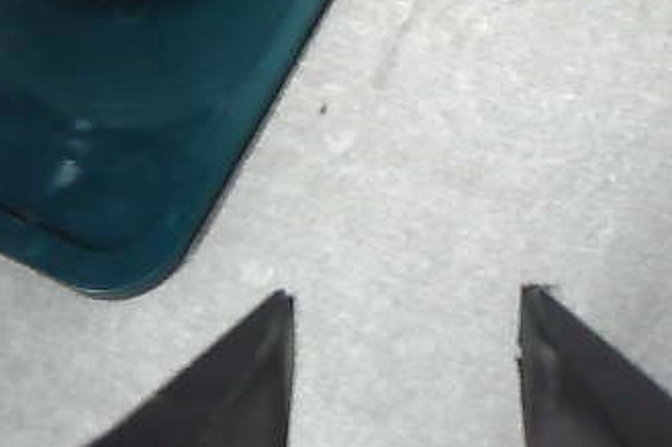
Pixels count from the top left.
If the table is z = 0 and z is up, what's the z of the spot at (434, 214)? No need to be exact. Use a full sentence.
The spot at (434, 214) is 0 inches above the table.

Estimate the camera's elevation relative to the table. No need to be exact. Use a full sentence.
The lens's height over the table is 11 inches.

